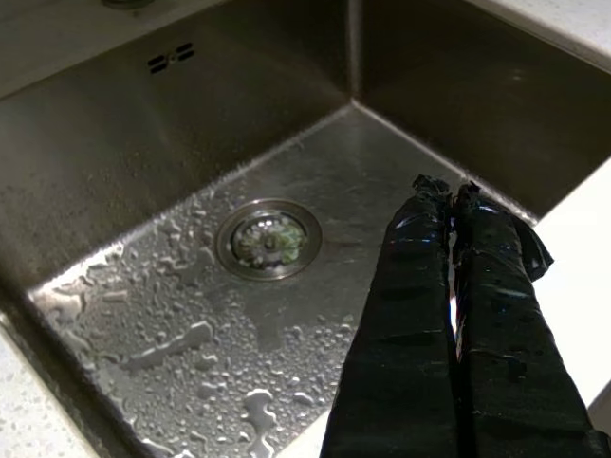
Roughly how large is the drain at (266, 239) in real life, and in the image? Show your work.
Real size ≈ 11.3 cm
Endpoints: (216, 239), (321, 239)
Apparent size = 321 - 216 = 105 px
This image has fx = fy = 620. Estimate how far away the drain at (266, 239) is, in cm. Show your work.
Depth = focal length · real size / apparent size = 620 · 11.3 / 105 = 66.7 cm
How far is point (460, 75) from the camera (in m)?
0.674
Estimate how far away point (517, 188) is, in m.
0.700
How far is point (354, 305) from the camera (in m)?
0.632
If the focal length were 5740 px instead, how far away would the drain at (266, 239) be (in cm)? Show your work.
Depth = focal length · real size / apparent size = 5740 · 11.3 / 105 = 617.7 cm
